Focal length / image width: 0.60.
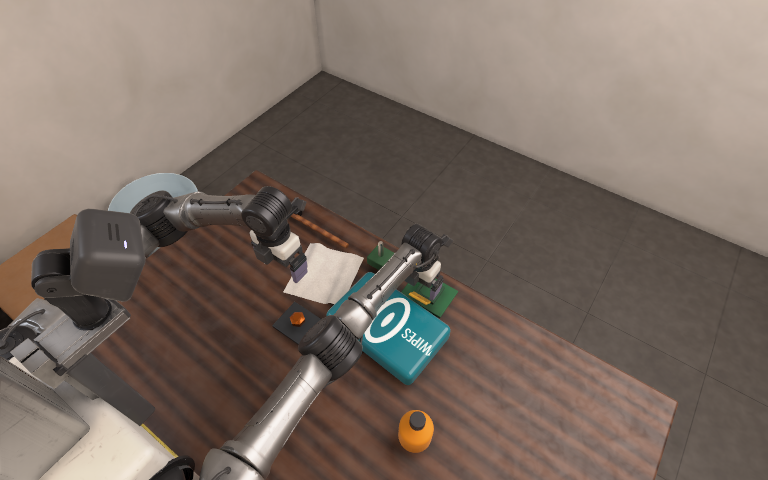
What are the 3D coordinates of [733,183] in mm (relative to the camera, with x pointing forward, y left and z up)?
(2155, -1607, 260)

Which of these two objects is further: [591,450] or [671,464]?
[671,464]

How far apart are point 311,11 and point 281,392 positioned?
8.868 ft

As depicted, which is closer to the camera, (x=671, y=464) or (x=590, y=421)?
(x=590, y=421)

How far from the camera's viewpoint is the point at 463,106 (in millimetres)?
2765

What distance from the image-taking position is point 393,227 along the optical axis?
2407mm

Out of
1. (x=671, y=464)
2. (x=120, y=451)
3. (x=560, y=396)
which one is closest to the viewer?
(x=120, y=451)

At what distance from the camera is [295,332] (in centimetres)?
121.6

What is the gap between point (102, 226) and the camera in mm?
556

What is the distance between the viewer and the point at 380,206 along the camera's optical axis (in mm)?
2496

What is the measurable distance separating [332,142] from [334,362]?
2.087m

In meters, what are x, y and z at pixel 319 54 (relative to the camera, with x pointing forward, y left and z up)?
(3.176, 0.437, 1.257)

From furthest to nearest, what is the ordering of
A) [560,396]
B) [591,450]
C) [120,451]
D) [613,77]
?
[613,77] > [560,396] > [591,450] > [120,451]

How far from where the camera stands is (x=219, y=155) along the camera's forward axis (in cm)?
273.9

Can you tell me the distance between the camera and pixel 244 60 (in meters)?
2.655

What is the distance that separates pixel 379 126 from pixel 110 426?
2.458m

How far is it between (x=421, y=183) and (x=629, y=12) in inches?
47.96

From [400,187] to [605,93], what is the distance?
1.102 meters

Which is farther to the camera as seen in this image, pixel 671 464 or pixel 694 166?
pixel 694 166

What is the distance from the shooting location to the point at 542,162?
2.700 m

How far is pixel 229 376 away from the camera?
1.159 metres

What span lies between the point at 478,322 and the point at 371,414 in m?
0.371

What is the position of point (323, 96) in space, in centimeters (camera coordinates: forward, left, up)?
(309.0, 39.9, 94.6)
